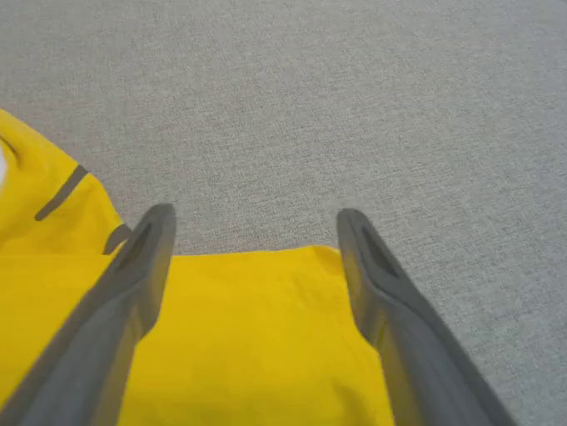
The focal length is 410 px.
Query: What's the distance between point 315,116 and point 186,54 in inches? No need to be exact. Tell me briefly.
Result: The estimated distance from point 186,54 to point 315,116 is 4 in.
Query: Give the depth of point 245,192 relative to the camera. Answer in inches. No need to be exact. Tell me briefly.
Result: The camera is separated from point 245,192 by 8 in.
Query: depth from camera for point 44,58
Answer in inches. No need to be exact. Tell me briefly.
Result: Seen from the camera, point 44,58 lies at a depth of 10 in.
